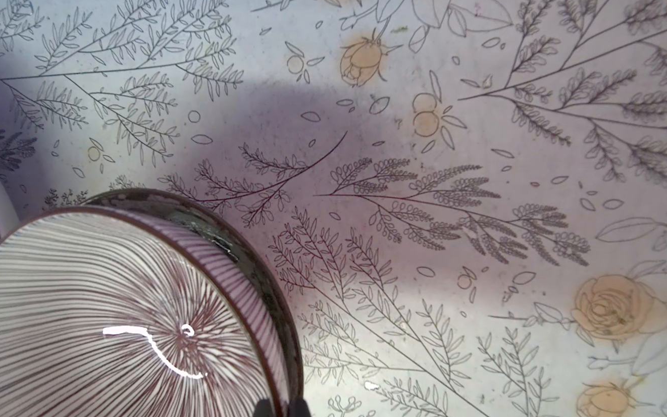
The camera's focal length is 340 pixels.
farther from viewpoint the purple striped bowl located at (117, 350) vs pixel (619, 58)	pixel (619, 58)
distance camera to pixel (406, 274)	16.3 cm
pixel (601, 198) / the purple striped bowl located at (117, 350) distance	20.8 cm
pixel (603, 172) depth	15.6 cm
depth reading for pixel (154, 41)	16.4 cm
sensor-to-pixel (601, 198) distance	15.6 cm
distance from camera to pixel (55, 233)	9.9 cm
